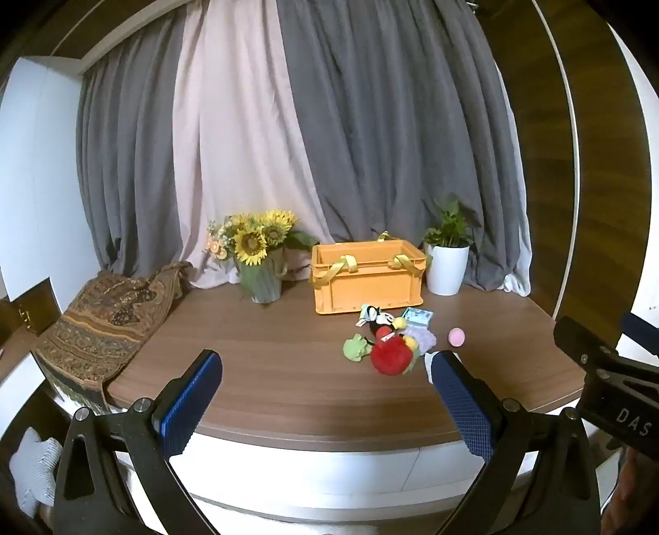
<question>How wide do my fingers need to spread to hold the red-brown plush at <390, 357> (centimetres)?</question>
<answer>about 7.3 cm</answer>
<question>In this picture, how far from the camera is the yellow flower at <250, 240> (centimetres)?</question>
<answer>about 60.9 cm</answer>
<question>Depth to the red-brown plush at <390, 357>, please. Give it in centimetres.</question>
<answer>about 42.6 cm</answer>
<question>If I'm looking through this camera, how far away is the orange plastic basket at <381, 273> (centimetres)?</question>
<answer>about 61.5 cm</answer>
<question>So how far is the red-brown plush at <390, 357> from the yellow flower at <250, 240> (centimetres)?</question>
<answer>about 42.6 cm</answer>
